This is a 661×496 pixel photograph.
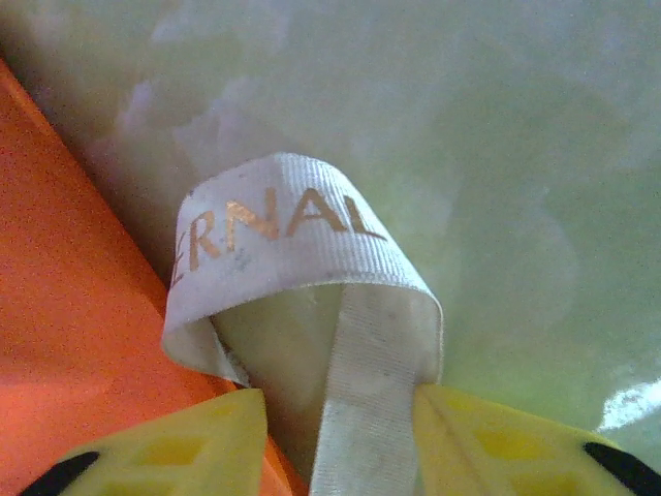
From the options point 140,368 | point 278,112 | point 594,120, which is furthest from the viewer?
point 140,368

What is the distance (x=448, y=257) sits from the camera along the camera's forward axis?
0.248 ft

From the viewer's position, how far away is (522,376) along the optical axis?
0.260 feet

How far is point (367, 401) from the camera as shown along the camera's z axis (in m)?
0.094

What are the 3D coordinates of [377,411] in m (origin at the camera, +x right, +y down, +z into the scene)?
(0.010, 0.038, 0.094)

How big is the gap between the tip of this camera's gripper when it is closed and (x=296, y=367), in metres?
0.018

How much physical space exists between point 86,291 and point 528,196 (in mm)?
96

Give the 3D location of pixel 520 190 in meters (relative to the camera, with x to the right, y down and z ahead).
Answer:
(0.031, -0.010, 0.066)

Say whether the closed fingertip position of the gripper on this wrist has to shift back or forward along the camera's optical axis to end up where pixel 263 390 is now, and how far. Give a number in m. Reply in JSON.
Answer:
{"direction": "forward", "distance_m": 0.021}

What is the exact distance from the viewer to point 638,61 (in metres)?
0.053

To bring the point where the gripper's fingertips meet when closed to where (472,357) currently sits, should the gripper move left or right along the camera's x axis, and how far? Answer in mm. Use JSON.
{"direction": "right", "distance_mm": 27}

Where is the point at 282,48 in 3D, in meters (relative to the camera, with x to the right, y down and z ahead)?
(-0.009, -0.036, 0.073)

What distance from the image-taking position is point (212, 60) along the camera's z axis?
0.261ft

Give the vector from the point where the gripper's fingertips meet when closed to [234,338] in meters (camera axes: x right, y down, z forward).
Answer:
(-0.029, -0.012, 0.017)

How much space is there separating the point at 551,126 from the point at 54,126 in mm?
119

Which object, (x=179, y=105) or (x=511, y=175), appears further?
(x=179, y=105)

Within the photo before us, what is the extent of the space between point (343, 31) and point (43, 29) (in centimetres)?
7.7

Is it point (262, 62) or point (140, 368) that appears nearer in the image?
point (262, 62)

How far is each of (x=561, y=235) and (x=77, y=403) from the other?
11.9 cm

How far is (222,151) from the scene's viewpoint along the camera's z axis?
0.087 metres

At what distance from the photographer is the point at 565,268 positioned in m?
0.068

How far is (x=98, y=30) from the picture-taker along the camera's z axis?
8.8cm

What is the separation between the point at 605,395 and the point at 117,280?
10.6cm

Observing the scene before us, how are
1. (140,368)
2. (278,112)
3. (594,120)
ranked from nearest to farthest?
(594,120) → (278,112) → (140,368)

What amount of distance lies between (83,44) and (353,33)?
0.067 m

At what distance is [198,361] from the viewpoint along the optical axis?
0.327 ft
